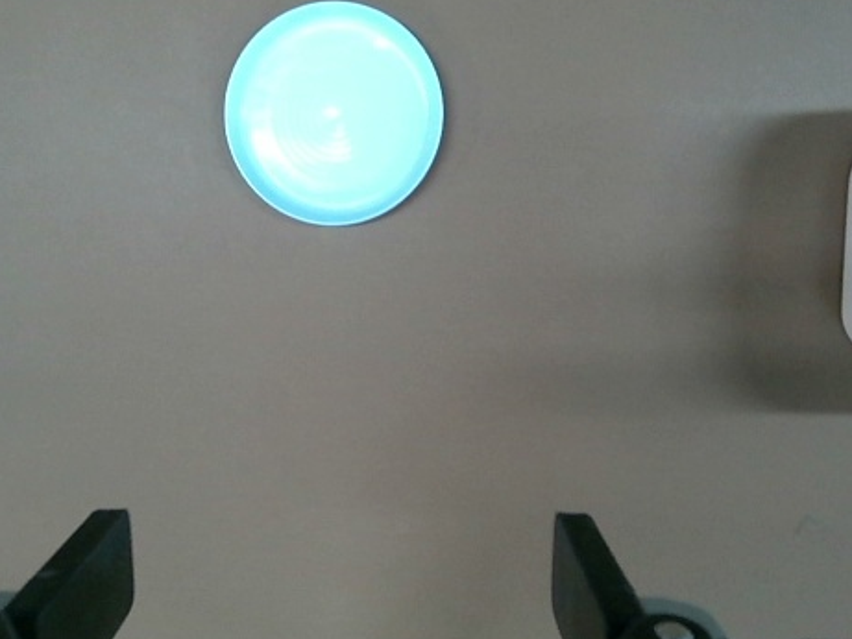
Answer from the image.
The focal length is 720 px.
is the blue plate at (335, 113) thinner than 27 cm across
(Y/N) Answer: Y
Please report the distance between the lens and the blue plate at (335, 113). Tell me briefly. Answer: Measured from the camera, the blue plate at (335, 113) is 613 mm away.
